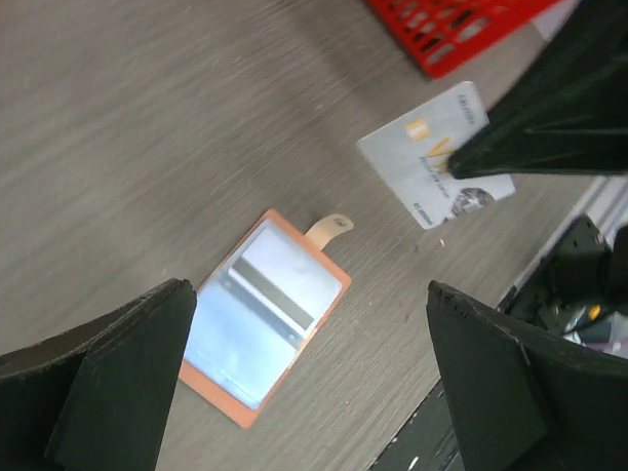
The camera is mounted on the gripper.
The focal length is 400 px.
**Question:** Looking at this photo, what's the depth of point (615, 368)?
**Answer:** 5.9 cm

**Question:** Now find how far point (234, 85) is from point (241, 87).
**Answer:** 0.7 cm

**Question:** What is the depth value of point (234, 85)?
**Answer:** 38.1 cm

